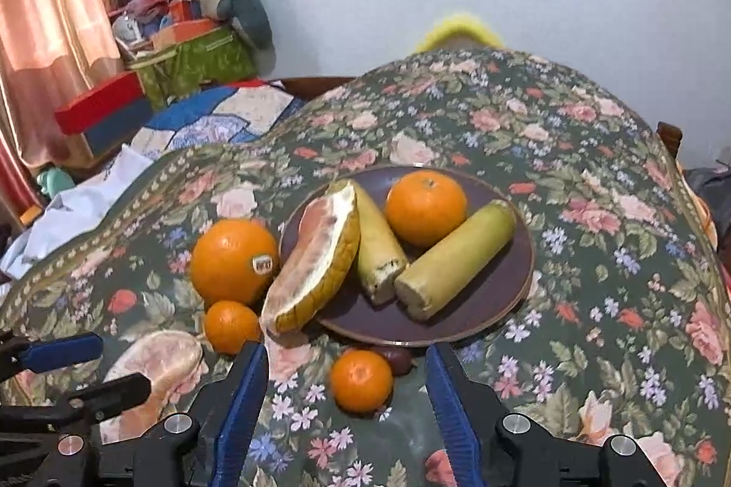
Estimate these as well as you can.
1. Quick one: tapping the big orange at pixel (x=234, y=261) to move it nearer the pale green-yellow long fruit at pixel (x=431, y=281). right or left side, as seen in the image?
left
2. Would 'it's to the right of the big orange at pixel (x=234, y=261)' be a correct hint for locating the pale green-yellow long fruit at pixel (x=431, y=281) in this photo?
yes
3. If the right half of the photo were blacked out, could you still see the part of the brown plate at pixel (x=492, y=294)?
no
